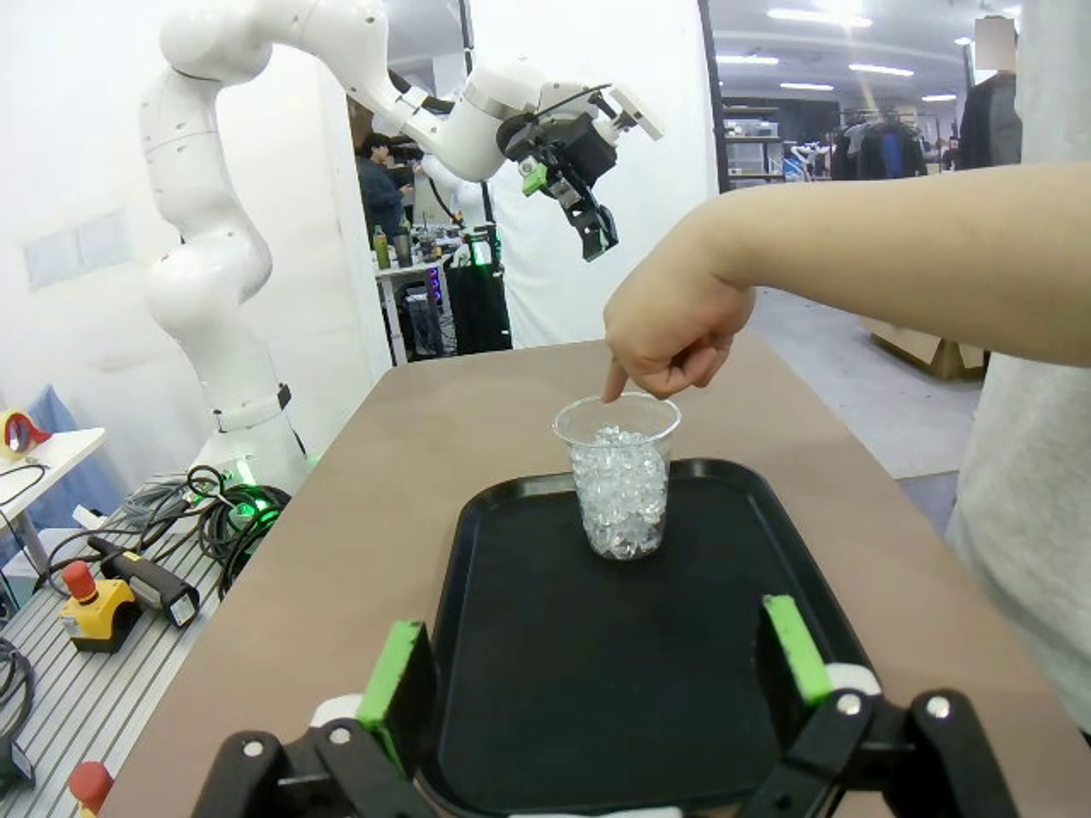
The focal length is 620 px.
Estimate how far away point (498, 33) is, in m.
2.078
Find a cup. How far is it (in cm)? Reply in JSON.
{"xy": [617, 476], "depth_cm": 40.5}
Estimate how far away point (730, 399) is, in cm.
67.5
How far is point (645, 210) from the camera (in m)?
2.349
